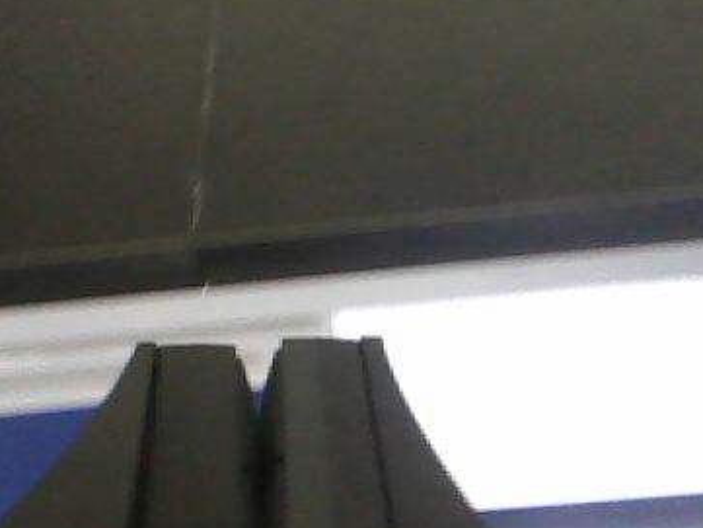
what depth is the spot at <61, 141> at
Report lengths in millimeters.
402 mm.
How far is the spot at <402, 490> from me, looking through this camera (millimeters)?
The depth is 93 mm.
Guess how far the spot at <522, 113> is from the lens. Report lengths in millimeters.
390 mm or so.
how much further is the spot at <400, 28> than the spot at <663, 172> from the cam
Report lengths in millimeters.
That's about 91 mm.
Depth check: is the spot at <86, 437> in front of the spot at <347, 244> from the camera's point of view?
Yes
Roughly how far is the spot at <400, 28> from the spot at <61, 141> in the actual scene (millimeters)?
I get 165 mm.
